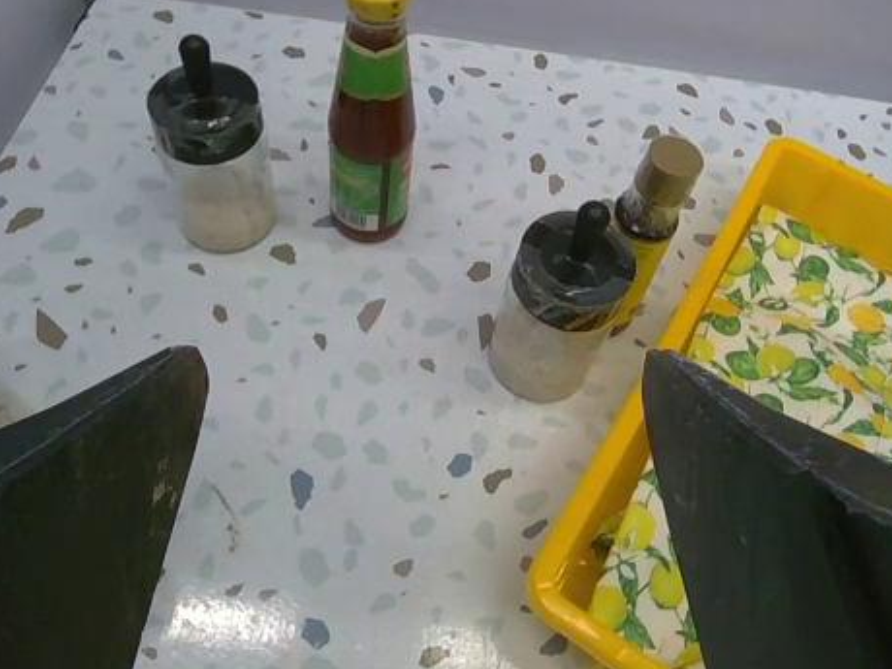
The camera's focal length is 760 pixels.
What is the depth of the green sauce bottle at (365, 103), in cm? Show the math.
Real span ≈ 4.6 cm
Opposite edges: (332, 103), (414, 103)
Span in pixels = 414 − 332 = 82 px
Distance = focal length × real span / span in pixels = 760 × 4.6 / 82 = 42.6 cm
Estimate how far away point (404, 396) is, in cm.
45.2
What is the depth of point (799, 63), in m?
0.693
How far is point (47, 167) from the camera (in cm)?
52.2
